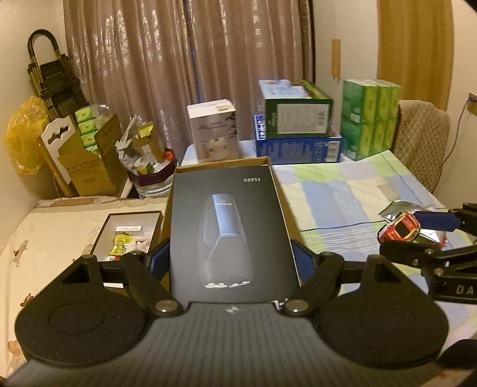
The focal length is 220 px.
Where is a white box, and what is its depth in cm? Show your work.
Location: (212, 120)
Edges: (192, 135), (236, 128)
Size in pixels = √((236 - 192)² + (135 - 128)²) = 45 px
Real size ≈ 13.1 cm
Depth = focal length × real size / size in pixels = 220 × 13.1 / 45 = 64.0 cm
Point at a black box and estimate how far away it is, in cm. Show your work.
Location: (231, 249)
Edges: (170, 239), (287, 232)
Size in pixels = √((287 - 170)² + (239 - 232)²) = 117 px
Real size ≈ 7.4 cm
Depth = focal length × real size / size in pixels = 220 × 7.4 / 117 = 13.9 cm
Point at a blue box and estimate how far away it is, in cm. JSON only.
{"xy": [303, 149], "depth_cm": 65.3}
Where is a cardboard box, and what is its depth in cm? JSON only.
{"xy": [297, 109], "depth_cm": 57.7}
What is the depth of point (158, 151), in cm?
117.1
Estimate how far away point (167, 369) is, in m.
0.036
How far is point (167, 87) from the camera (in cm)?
149.2
